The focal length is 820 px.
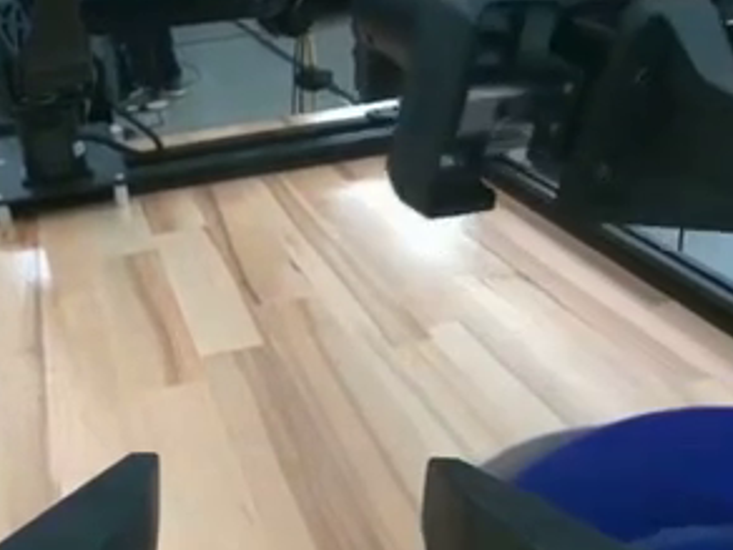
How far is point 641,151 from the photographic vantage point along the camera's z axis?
0.22 meters

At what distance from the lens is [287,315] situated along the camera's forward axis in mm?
543

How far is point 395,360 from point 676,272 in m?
0.20

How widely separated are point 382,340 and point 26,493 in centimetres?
23.4

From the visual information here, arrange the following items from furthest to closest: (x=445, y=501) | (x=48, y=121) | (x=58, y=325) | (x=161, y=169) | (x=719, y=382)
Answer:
(x=161, y=169)
(x=48, y=121)
(x=58, y=325)
(x=719, y=382)
(x=445, y=501)

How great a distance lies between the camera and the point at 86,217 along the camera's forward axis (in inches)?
27.78

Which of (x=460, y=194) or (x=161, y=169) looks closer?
(x=460, y=194)

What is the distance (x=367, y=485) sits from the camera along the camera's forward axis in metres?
0.39

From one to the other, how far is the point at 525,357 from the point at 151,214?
36.8cm

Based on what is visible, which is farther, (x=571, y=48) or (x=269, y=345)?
(x=269, y=345)

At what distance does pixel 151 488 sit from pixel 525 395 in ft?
1.27

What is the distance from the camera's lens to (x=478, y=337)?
1.702 ft

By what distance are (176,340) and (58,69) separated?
0.959 feet

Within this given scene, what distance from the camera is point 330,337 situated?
0.52m

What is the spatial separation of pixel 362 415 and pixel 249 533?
0.10 m

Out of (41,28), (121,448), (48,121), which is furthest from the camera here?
(48,121)

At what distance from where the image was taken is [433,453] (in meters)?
0.42

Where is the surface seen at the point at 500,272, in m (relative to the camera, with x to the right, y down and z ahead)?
(0.091, 0.000, 0.597)

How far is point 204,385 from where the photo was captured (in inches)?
18.46

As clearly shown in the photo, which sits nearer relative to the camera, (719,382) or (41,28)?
(719,382)

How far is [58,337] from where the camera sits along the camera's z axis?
0.52m

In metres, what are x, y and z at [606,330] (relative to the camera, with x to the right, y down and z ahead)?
(0.143, 0.035, 0.524)

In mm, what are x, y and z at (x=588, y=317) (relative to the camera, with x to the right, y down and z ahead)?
(137, 28, 541)
